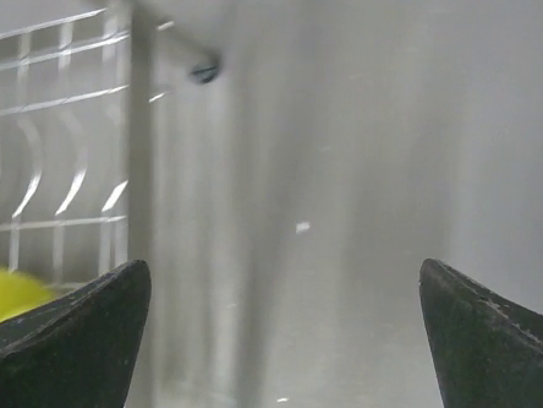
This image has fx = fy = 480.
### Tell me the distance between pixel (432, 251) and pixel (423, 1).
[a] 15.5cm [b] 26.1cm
[a] 15.5cm

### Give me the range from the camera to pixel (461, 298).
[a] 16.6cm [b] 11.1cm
[b] 11.1cm

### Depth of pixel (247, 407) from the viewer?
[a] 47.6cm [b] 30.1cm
[b] 30.1cm

